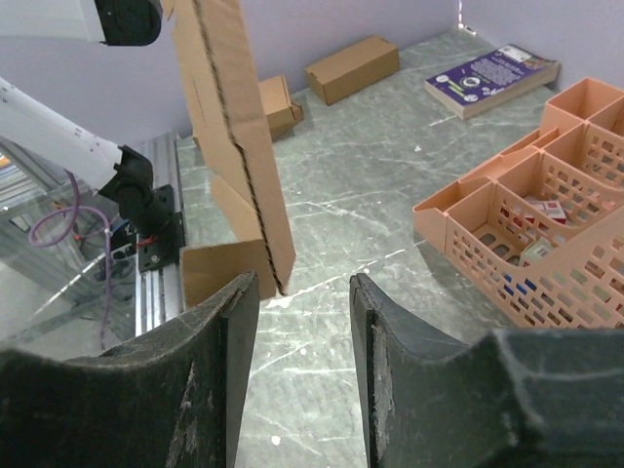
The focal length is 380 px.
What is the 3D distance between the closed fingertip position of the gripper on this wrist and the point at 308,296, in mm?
401

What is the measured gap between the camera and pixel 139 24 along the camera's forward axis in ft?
1.424

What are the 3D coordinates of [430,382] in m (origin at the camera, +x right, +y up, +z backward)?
(0.015, -0.020, -0.051)

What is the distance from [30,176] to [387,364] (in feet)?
3.319

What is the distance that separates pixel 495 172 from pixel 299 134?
0.384 metres

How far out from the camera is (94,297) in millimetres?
1193

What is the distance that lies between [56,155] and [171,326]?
21.88 inches

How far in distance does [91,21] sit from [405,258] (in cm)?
47.9

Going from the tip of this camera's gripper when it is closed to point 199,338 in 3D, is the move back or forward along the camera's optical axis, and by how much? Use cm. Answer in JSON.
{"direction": "back", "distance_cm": 6.3}

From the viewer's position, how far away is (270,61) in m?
0.842

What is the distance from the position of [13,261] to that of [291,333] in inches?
37.07

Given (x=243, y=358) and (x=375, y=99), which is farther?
(x=375, y=99)

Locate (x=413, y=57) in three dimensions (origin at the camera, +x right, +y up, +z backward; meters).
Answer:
(0.213, 0.392, -0.858)

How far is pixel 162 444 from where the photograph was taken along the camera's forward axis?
67 millimetres

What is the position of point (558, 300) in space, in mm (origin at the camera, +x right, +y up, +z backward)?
(226, -66, -359)

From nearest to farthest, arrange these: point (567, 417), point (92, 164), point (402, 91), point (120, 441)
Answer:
point (567, 417), point (120, 441), point (92, 164), point (402, 91)

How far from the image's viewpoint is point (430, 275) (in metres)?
0.519

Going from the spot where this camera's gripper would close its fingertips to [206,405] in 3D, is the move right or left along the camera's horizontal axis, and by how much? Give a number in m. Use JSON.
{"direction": "left", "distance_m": 0.024}

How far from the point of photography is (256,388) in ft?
1.575

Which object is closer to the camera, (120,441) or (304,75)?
(120,441)

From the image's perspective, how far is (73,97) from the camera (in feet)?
2.560

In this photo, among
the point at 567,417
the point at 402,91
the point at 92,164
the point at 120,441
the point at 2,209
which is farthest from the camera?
the point at 2,209

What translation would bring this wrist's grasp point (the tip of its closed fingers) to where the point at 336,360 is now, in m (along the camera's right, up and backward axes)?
(0.025, -0.144, -0.328)

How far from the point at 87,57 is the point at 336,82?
1.613 feet

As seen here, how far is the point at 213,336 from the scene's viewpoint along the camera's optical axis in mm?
97

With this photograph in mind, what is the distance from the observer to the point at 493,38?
0.828 m

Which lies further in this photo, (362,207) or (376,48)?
(376,48)
